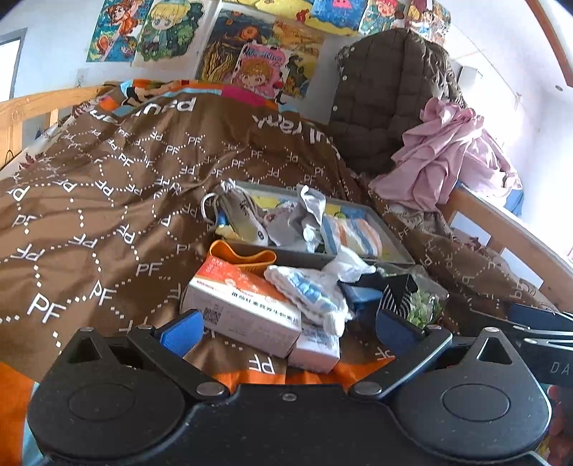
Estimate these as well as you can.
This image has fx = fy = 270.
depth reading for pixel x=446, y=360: 0.076 metres
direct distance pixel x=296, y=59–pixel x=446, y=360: 1.326 metres
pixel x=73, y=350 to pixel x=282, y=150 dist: 0.712 metres
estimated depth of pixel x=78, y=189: 0.281 metres
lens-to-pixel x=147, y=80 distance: 0.816 metres
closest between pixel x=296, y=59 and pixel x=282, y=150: pixel x=282, y=150
